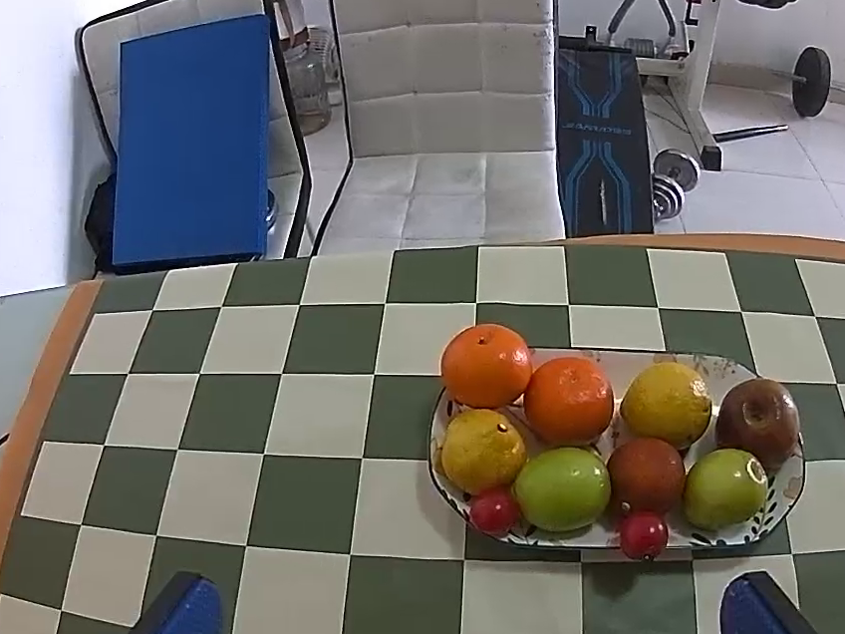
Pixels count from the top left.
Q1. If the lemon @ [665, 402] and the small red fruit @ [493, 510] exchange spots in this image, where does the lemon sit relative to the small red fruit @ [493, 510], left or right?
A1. left

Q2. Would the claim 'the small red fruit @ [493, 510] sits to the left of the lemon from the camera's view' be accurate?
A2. yes

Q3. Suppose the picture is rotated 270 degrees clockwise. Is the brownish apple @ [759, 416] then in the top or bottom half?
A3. top

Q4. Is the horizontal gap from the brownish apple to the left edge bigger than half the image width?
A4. yes

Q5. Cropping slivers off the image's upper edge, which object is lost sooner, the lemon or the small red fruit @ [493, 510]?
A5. the lemon

